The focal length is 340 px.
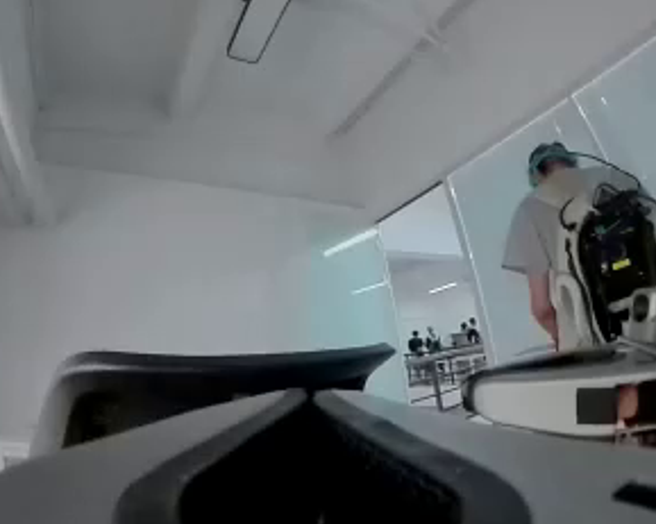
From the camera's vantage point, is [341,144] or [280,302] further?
[341,144]

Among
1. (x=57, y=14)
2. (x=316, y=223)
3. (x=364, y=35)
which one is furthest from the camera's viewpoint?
(x=316, y=223)

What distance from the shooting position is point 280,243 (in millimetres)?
2950

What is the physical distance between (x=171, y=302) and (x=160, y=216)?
0.70 meters

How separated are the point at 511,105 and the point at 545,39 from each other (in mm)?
579

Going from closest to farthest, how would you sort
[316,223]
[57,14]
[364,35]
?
[57,14]
[364,35]
[316,223]

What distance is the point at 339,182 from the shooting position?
348.4 cm

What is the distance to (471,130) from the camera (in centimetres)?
256.9

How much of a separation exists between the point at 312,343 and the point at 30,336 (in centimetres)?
206.8

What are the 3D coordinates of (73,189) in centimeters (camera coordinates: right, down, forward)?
(-196.9, -53.5, 222.8)

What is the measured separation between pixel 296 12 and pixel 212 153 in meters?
1.42

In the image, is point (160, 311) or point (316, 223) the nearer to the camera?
point (160, 311)

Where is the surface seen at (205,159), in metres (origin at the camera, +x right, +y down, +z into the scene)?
(-1.101, -0.912, 2.869)

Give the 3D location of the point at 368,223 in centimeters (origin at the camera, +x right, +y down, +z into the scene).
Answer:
(41.9, -39.3, 347.0)

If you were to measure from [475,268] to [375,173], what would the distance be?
136.5 cm

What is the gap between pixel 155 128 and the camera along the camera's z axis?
272.5 centimetres

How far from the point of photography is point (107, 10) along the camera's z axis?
183.7cm

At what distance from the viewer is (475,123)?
2.54m

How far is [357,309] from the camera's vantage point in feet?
10.13

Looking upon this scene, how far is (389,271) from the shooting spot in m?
3.45

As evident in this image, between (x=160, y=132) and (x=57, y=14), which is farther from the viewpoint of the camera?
(x=160, y=132)

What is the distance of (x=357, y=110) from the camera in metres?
3.31

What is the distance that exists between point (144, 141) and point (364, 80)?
2099 millimetres
